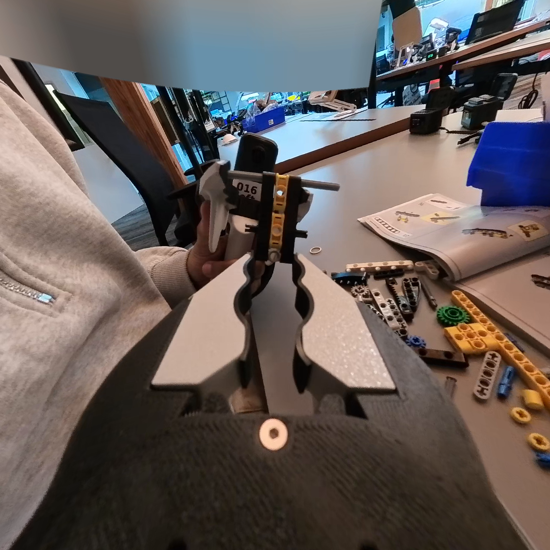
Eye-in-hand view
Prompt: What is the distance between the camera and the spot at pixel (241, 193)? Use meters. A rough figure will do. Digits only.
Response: 0.28

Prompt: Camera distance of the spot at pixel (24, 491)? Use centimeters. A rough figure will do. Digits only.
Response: 10

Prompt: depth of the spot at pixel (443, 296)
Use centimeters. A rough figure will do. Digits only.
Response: 22

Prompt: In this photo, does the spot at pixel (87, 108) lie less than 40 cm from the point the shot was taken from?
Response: no

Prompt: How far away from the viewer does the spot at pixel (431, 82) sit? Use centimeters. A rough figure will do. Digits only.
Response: 286

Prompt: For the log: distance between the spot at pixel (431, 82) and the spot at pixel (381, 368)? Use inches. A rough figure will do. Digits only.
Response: 163

